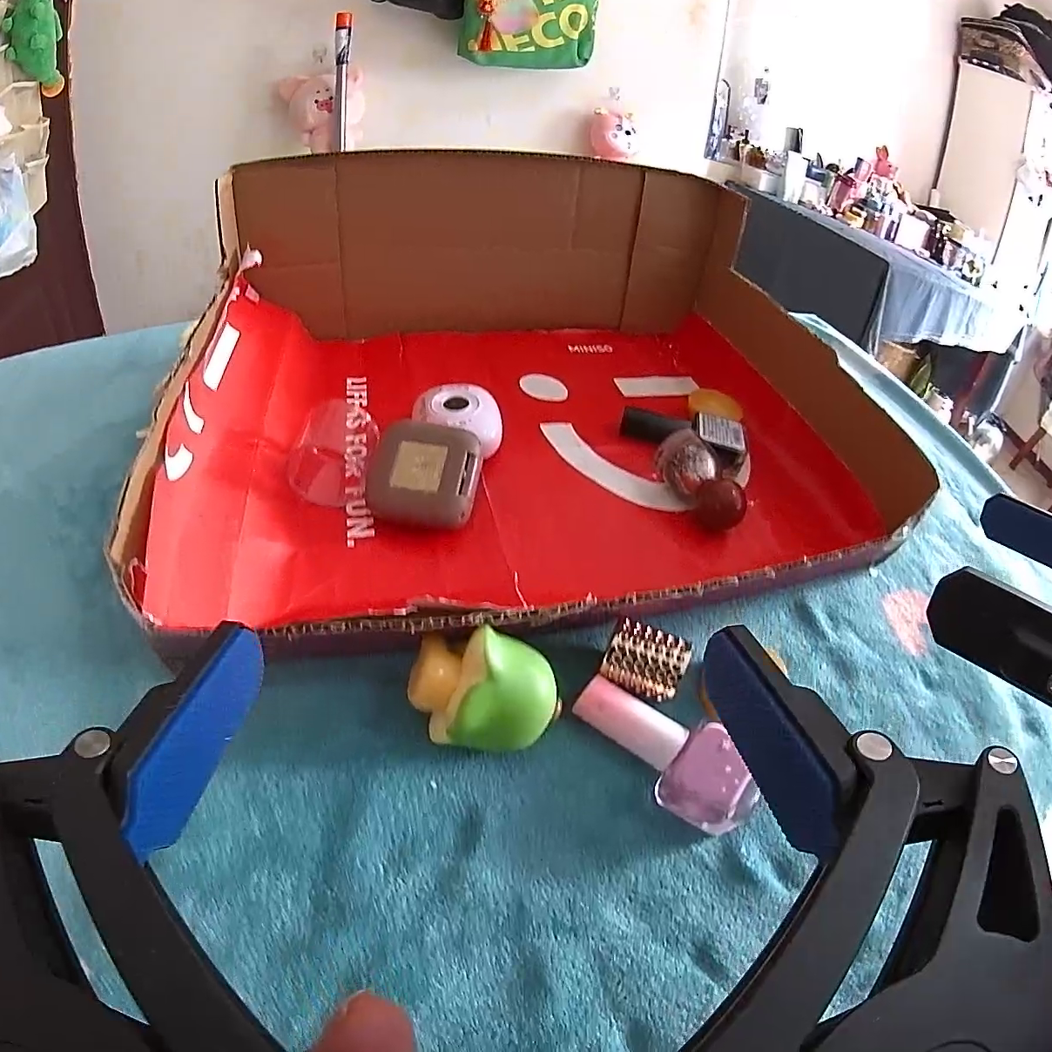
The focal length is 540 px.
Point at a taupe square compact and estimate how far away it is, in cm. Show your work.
Location: (423, 472)
Opposite edges: (370, 465), (477, 483)
Size in pixels = √((477 - 370)² + (483 - 465)²) = 109 px
True size ≈ 4.9 cm
Distance = focal length × true size / size in pixels = 540 × 4.9 / 109 = 24.3 cm
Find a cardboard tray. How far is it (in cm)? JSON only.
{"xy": [535, 239], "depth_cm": 35.2}
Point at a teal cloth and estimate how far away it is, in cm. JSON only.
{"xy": [525, 900], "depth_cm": 12.9}
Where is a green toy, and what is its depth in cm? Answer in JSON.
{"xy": [491, 700], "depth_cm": 15.3}
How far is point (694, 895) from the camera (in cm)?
12.8
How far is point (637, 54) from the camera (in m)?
1.08
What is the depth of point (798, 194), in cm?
129.3
